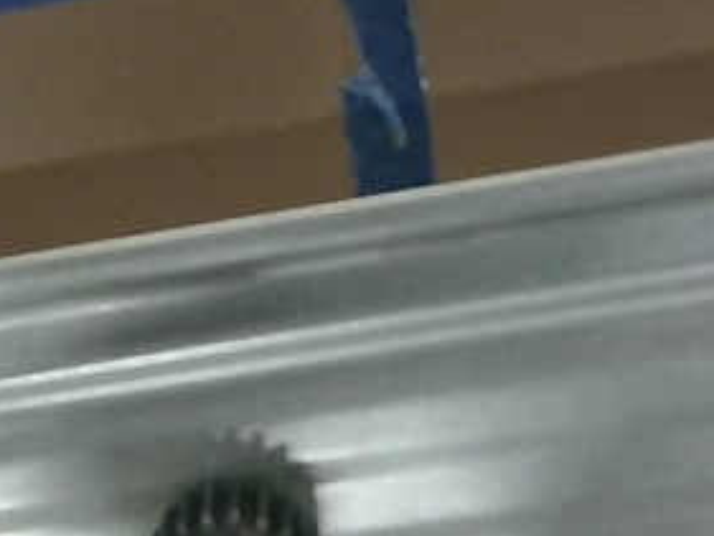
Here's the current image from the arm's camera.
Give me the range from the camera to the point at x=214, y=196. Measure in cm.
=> 14.2
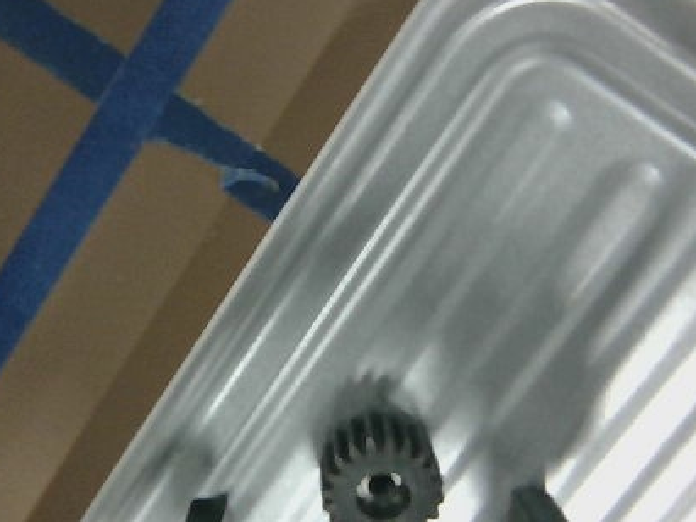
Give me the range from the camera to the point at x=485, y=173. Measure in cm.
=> 14.0
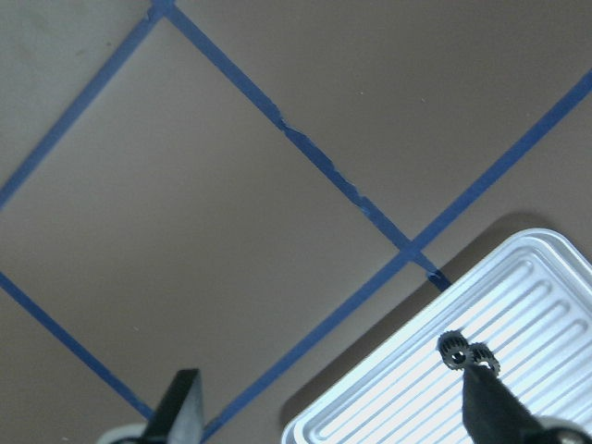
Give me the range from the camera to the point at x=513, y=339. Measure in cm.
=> 30.9
